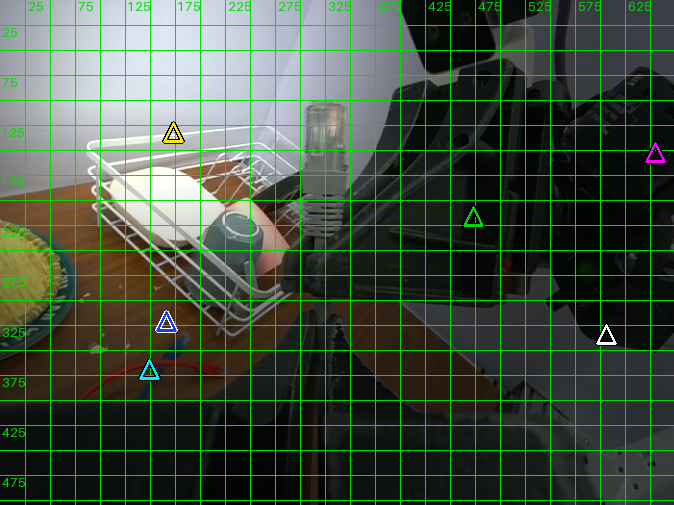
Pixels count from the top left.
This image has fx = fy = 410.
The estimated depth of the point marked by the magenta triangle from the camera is 20.1 cm.
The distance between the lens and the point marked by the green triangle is 16.9 cm.
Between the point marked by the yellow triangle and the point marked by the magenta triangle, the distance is 69.0 cm.
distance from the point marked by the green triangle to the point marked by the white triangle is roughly 14.8 cm
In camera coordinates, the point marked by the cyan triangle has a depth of 46.0 cm.
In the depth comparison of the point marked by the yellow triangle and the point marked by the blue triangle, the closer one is the point marked by the blue triangle.
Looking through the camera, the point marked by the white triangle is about 24.8 cm away.
